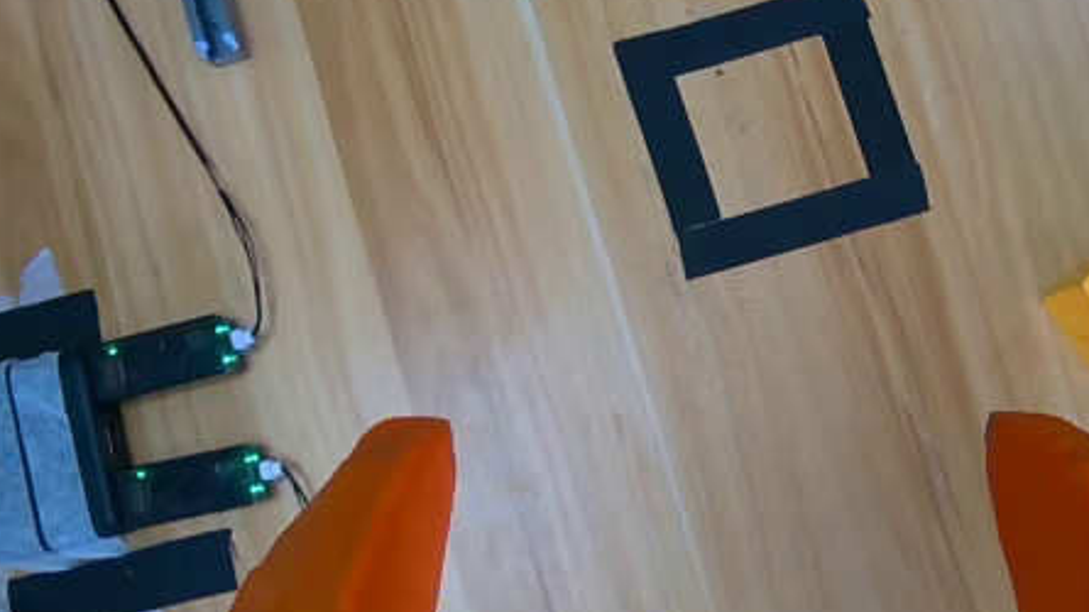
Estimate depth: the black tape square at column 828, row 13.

392 millimetres.

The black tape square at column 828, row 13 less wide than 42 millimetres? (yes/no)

No.

